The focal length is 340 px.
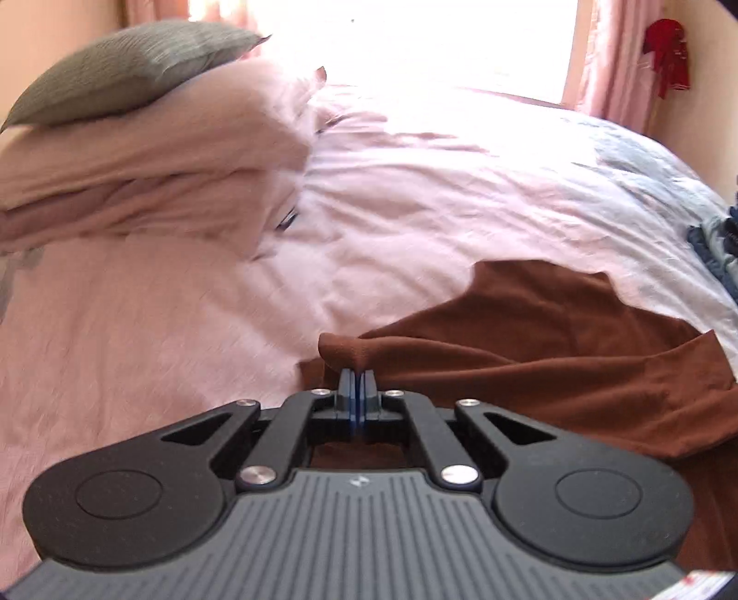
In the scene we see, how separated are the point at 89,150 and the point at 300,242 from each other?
0.31 meters

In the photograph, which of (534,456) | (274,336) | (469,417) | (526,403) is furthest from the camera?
(274,336)

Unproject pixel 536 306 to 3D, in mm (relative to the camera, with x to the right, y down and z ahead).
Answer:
(165, 7, 294)

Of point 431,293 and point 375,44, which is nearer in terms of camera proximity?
point 431,293

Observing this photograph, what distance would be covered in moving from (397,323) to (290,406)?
7.81 inches

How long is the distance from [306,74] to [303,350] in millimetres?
478

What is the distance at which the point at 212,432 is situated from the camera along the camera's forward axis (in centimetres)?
8.1

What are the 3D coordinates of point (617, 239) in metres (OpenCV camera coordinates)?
(0.370, -0.088, 0.387)

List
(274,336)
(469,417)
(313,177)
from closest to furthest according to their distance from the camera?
(469,417) → (274,336) → (313,177)

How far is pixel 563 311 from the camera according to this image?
0.963ft

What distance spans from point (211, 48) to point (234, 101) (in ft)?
0.57

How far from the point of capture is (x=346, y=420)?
99 millimetres

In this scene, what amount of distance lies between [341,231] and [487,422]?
12.95 inches

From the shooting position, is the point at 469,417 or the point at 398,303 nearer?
the point at 469,417

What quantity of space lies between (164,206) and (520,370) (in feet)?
1.35

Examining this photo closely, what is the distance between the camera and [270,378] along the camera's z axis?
0.832 ft

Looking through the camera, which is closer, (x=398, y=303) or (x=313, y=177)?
(x=398, y=303)

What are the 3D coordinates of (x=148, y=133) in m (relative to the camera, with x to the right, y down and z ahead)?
(-0.246, -0.190, 0.301)

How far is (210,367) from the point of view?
252 mm

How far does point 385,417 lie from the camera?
3.95 inches

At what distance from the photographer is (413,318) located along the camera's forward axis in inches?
11.29

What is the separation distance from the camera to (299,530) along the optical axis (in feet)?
0.15

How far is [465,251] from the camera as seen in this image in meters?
0.35
